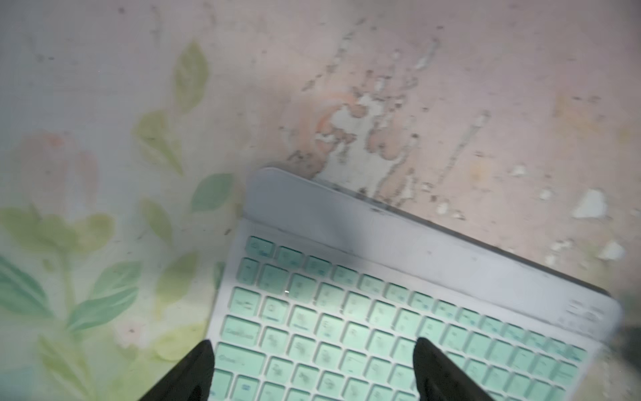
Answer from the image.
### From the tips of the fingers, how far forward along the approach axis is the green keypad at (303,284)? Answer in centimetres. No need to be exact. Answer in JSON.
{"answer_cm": 4}

